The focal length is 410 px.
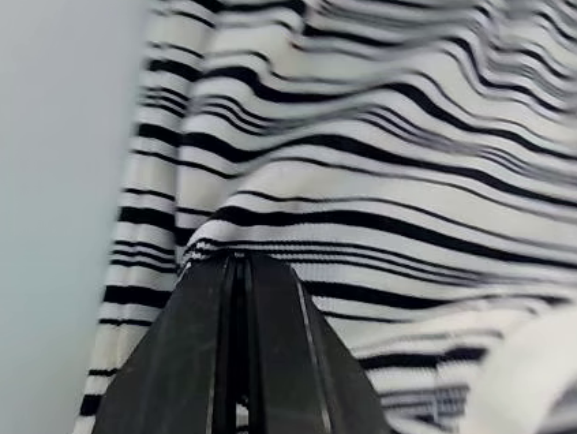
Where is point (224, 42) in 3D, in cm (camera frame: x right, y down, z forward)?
(-1.6, -4.3, 10.5)

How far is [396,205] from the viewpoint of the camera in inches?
4.25

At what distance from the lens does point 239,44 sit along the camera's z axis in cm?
10.5

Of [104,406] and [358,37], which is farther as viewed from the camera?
[358,37]

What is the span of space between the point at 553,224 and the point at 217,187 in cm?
10.5

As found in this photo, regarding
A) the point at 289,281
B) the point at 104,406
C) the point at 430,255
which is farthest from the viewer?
the point at 430,255

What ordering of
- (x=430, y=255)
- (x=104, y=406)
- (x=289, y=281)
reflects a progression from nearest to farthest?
(x=104, y=406), (x=289, y=281), (x=430, y=255)

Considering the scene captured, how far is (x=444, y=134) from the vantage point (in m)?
0.12

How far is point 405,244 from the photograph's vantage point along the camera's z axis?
0.11 meters

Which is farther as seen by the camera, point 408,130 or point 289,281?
point 408,130

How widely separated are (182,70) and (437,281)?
8.4 cm

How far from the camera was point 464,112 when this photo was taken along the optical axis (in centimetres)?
12.6

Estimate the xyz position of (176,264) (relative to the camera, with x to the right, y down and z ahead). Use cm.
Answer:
(-2.6, 1.1, 9.2)

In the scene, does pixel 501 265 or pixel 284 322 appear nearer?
pixel 284 322

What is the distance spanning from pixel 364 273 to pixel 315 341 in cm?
4.1

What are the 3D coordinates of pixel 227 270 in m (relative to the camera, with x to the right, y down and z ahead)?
(-0.012, 0.010, 0.078)

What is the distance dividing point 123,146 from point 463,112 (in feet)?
0.31

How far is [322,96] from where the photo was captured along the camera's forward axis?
0.11 meters

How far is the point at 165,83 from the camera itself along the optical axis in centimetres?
10.1

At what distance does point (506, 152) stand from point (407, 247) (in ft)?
0.16

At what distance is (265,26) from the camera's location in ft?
0.35

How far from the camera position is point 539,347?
125 millimetres

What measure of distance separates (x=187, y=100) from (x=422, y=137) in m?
0.06
